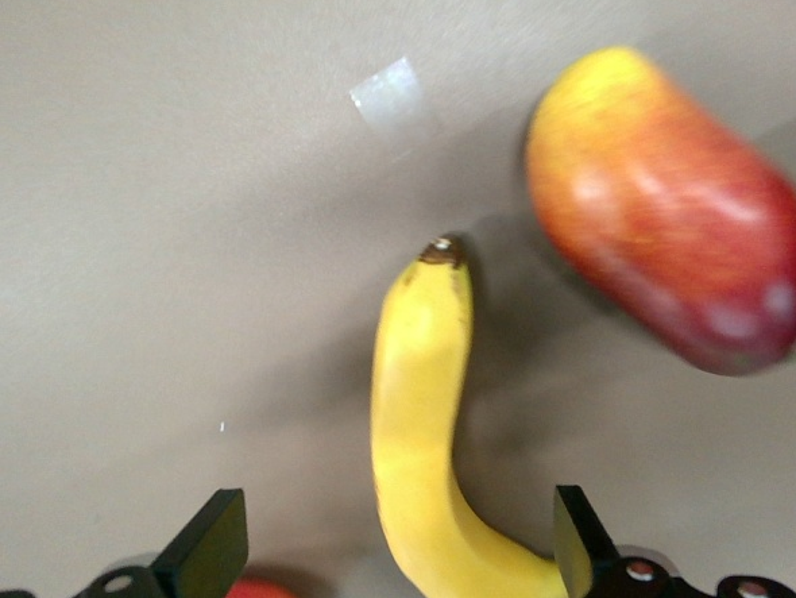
**How far away from the viewer does the banana located at x=431, y=446 sit? Roughly is fine.**
20 centimetres

**aligned with the banana located at x=431, y=446 within 2 centimetres?**
Yes

